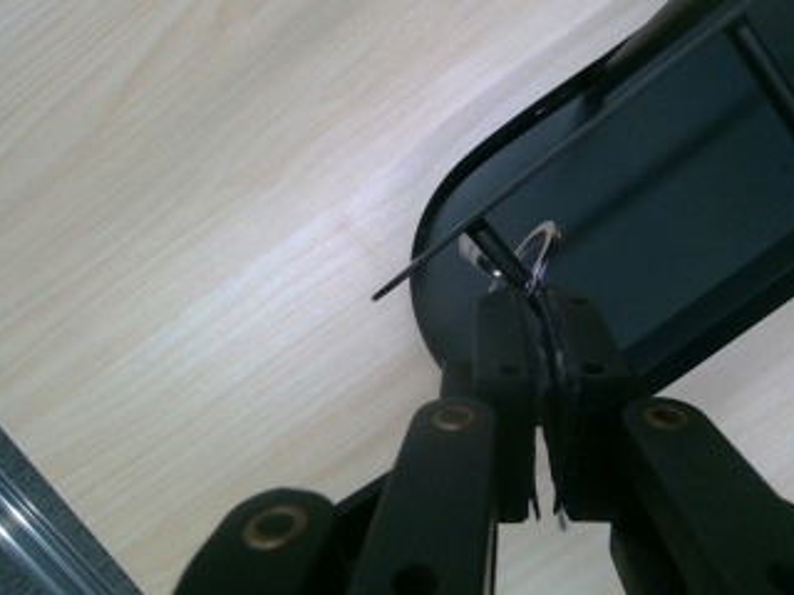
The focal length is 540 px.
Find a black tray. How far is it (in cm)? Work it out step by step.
Position in the image: (710, 207)
Opposite edges: (596, 62), (773, 305)
Apparent span = sqrt((773 - 596)**2 + (305 - 62)**2) = 301 px
Physical span ~ 16.1 cm
Distance from the camera = focal length * physical span / apparent span = 540 * 16.1 / 301 = 28.9 cm
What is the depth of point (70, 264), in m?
0.283
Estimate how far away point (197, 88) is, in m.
0.276
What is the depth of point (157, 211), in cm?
28.2
